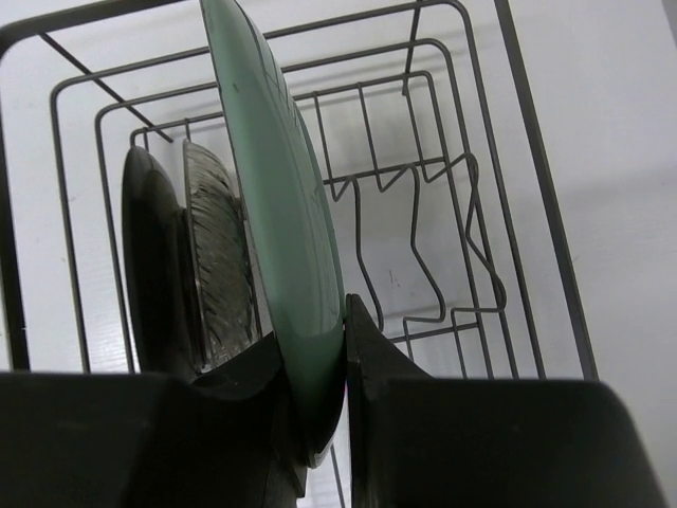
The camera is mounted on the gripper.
<question>How far off is point <658, 134> from whoever took this picture, in mm?</question>
<answer>about 285 millimetres</answer>
<question>Distance of point <388, 143> from camera < 600 millimetres?</question>
<answer>yes</answer>
<question>230 millimetres: is point <20, 189> farther than that from the camera?</question>
<answer>yes</answer>
<question>whats closer to the camera point <588, 235> or point <480, 459></question>
<answer>point <480, 459></answer>
